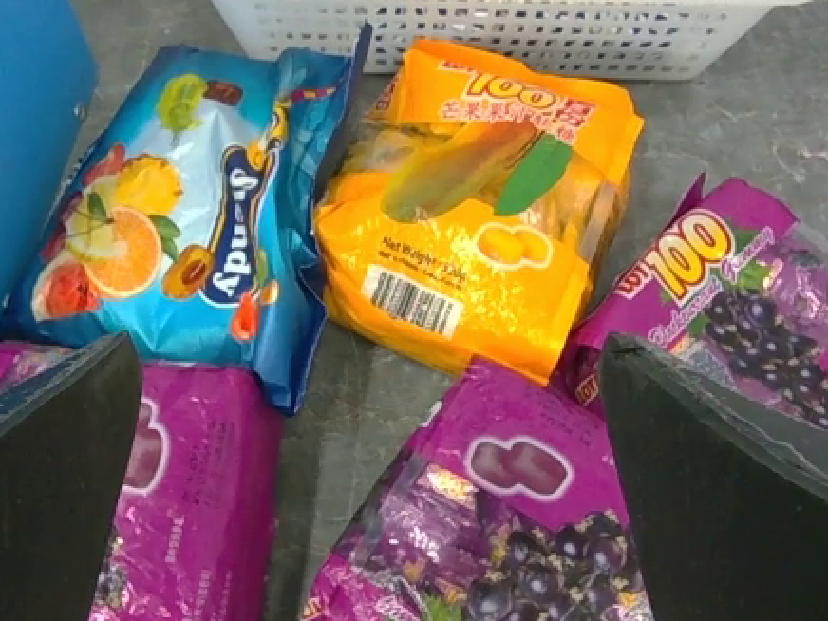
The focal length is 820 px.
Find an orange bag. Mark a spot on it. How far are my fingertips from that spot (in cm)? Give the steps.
Where the fingertips would meet: pixel (366, 351), depth: about 15.0 cm
Orange bag: pixel (466, 217), depth: about 36.3 cm
Forward = object depth - fingertip depth = 36.3 - 15.0 = 21.3 cm
Right of the fingertips: about 4.2 cm
Down from the fingertips: about -3.5 cm
Total distance = sqrt(forward^2 + right^2 + down^2) = sqrt(21.3^2 + 4.2^2 + (-3.5)^2) = 22.0 cm
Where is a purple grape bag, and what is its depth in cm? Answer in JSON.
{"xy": [175, 612], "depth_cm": 28.9}
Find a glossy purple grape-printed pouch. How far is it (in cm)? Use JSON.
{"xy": [745, 295], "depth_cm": 37.4}
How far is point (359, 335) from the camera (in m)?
0.416
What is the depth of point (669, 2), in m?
0.393
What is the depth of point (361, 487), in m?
0.379
